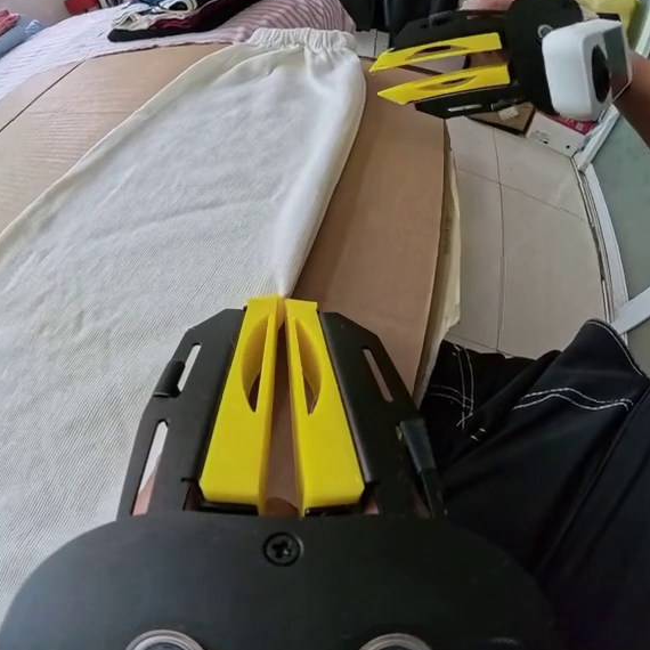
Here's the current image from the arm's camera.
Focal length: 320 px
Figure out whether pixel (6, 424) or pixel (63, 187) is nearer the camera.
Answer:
pixel (6, 424)
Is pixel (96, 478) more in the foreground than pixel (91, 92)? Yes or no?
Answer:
yes
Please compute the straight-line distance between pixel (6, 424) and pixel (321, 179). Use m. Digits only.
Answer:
0.412
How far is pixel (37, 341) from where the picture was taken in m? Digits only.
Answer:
0.235
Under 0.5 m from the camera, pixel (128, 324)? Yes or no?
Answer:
yes
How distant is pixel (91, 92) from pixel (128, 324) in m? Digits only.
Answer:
0.640
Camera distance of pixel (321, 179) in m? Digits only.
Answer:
0.325
